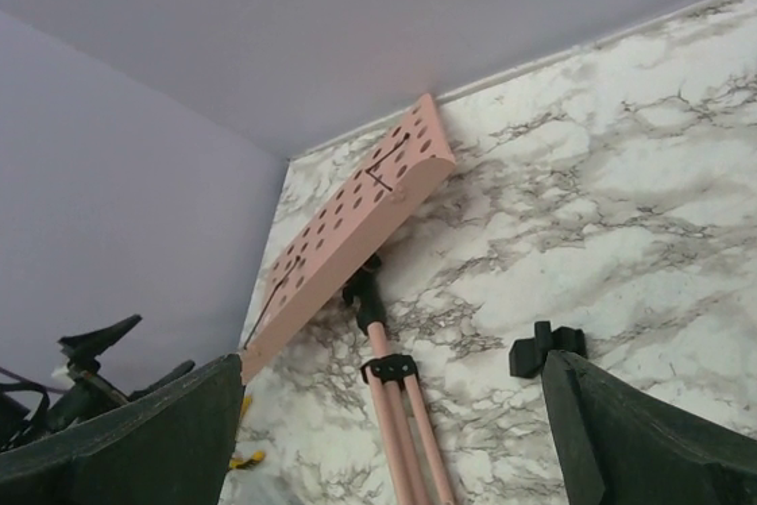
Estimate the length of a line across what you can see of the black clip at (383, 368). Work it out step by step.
Real size ≈ 6.5 cm
Edges: (360, 371), (416, 366)
Size in the image = √((416 − 360)² + (371 − 366)²) = 56 px
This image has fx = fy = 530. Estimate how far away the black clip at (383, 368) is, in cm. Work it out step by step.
Depth = focal length × real size / size in the image = 530 × 6.5 / 56 = 61.5 cm
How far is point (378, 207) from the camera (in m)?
0.554
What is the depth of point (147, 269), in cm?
85.3
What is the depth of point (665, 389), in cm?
40.4
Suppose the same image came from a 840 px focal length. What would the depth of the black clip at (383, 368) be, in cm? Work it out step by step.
Depth = focal length × real size / size in the image = 840 × 6.5 / 56 = 97.5 cm
